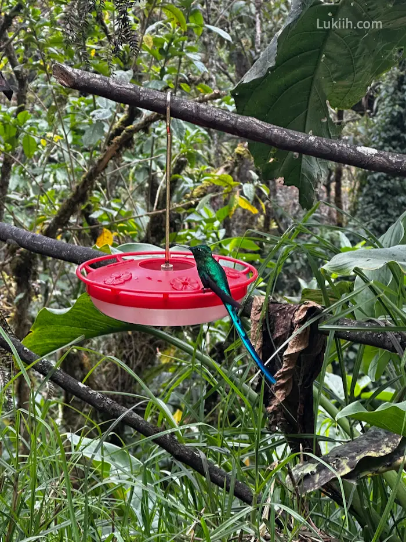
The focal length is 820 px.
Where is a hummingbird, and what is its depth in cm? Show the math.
Position in the image: (224, 292)
Edges: (196, 246), (271, 383)
Span in pixels = √((271 - 196)² + (383 - 246)²) = 156 px
Actual span ≈ 17.0 cm
Distance from the camera = focal length · actual span / span in pixels = 820 · 17.0 / 156 = 89.4 cm
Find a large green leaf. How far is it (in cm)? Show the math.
Position in the image: (71, 326)
Edges: (25, 338), (144, 326)
Span in pixels = √((144 - 25)² + (338 - 326)²) = 120 px
Actual span ≈ 17.4 cm
Distance from the camera = focal length · actual span / span in pixels = 820 · 17.4 / 120 = 118.9 cm
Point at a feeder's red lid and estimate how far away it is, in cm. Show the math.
Position in the image: (159, 282)
Edges: (78, 275), (252, 281)
Span in pixels = √((252 - 78)² + (281 - 275)²) = 174 px
Actual span ≈ 19.7 cm
Distance from the camera = focal length · actual span / span in pixels = 820 · 19.7 / 174 = 92.8 cm
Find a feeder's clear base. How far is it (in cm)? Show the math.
Position in the image: (161, 314)
Edges: (95, 306), (226, 315)
Span in pixels = √((226 - 95)² + (315 - 306)²) = 131 px
Actual span ≈ 14.5 cm
Distance from the camera = focal length · actual span / span in pixels = 820 · 14.5 / 131 = 90.8 cm
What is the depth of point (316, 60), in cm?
119.4
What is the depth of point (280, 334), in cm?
94.7
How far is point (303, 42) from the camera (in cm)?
116.3
